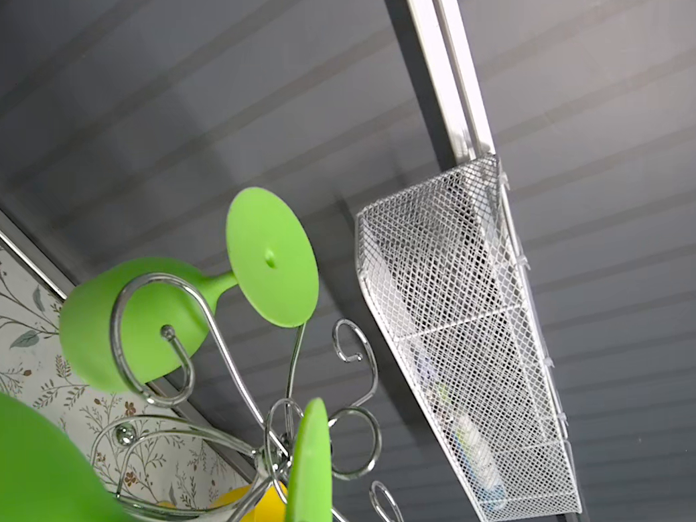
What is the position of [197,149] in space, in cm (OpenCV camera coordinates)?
(-14.7, -9.9, 42.4)

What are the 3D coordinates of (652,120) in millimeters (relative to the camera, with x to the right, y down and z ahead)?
(237, -102, 406)

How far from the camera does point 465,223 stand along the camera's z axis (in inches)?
16.42

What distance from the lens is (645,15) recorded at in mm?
366

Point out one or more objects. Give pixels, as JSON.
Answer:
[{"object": "chrome wine glass rack", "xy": [287, 443]}]

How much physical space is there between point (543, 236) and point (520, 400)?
16.2 cm

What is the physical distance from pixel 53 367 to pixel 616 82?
572 millimetres

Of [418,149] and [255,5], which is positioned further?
[418,149]

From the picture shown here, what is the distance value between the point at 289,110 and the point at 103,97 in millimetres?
172

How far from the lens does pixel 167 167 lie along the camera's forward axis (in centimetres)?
43.4

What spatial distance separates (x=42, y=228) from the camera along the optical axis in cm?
47.9

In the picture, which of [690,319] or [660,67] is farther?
[690,319]

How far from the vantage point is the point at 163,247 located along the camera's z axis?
0.490m

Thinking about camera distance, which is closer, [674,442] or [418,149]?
[418,149]

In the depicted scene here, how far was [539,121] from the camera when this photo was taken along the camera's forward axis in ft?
1.339

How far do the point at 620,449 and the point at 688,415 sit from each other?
0.092 metres

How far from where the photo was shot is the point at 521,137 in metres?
0.416

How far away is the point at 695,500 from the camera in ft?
2.388
